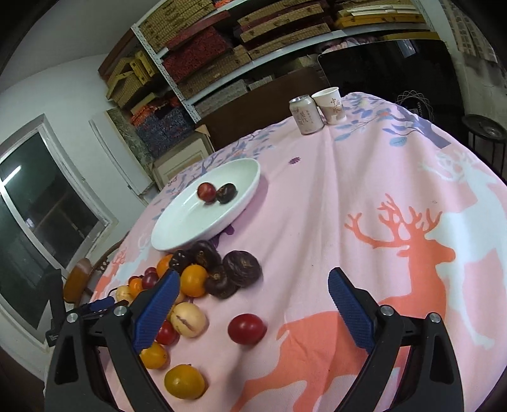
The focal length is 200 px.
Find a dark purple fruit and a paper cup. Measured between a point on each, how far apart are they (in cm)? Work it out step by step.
Dark purple fruit: pixel (243, 271), depth ≈ 18.6 cm
Paper cup: pixel (328, 99), depth ≈ 36.5 cm
Difference in the image plane ≈ 36.7 cm
Depth difference = 36.5 − 18.6 = 17.9 cm
Distance = √(difference in the image plane² + depth difference²) = √(36.7² + 17.9²) = 40.8 cm
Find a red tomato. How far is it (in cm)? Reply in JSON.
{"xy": [247, 329], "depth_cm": 14.1}
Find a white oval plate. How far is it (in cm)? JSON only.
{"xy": [187, 221], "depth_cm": 38.8}
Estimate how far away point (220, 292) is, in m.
0.20
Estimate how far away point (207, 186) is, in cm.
37.7
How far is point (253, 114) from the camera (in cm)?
112.0
